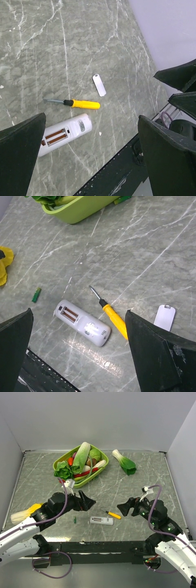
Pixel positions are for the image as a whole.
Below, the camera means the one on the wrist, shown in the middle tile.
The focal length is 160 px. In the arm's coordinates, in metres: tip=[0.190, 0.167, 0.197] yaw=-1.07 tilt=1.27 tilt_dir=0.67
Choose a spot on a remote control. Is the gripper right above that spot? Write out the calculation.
Remote control: pixel (82, 328)
Spot straight below the gripper: (132, 334)
Offset right in the picture ≈ -0.095 m
Offset up in the picture ≈ 0.014 m
Picture right, in the arm's axes = (cos(yaw), sin(yaw)) = (cos(-1.07), sin(-1.07)) = (0.480, -0.877)
Picture up, in the arm's axes = (-sin(yaw), cos(yaw)) = (0.877, 0.480)
Move = offset right · picture right + offset up · picture up = -0.095 · (0.480, -0.877) + 0.014 · (0.877, 0.480) = (-0.033, 0.090) m
Goal = tip + move = (0.190, 0.167) + (-0.033, 0.090) = (0.157, 0.257) m
Distance to move = √((-0.033)² + 0.090²) = 0.096 m
Lined up (within 0.02 m)? 0.096 ≥ 0.02, so no
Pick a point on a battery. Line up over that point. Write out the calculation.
Battery: pixel (36, 295)
Spot straight below the gripper: (132, 334)
Offset right in the picture ≈ -0.250 m
Offset up in the picture ≈ 0.118 m
Picture right, in the arm's axes = (cos(yaw), sin(yaw)) = (cos(-1.07), sin(-1.07)) = (0.480, -0.877)
Picture up, in the arm's axes = (-sin(yaw), cos(yaw)) = (0.877, 0.480)
Move = offset right · picture right + offset up · picture up = -0.250 · (0.480, -0.877) + 0.118 · (0.877, 0.480) = (-0.017, 0.276) m
Goal = tip + move = (0.190, 0.167) + (-0.017, 0.276) = (0.173, 0.443) m
Distance to move = √((-0.017)² + 0.276²) = 0.277 m
Lined up before the move (within 0.02 m)? 0.277 ≥ 0.02, so no
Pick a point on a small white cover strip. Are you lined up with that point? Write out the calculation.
Small white cover strip: pixel (165, 316)
Spot straight below the gripper: (132, 334)
Offset right in the picture ≈ 0.062 m
Offset up in the picture ≈ 0.025 m
Picture right, in the arm's axes = (cos(yaw), sin(yaw)) = (cos(-1.07), sin(-1.07)) = (0.480, -0.877)
Picture up, in the arm's axes = (-sin(yaw), cos(yaw)) = (0.877, 0.480)
Move = offset right · picture right + offset up · picture up = 0.062 · (0.480, -0.877) + 0.025 · (0.877, 0.480) = (0.052, -0.042) m
Goal = tip + move = (0.190, 0.167) + (0.052, -0.042) = (0.242, 0.125) m
Distance to move = √(0.052² + (-0.042)²) = 0.067 m
Lined up (within 0.02 m)? 0.067 ≥ 0.02, so no
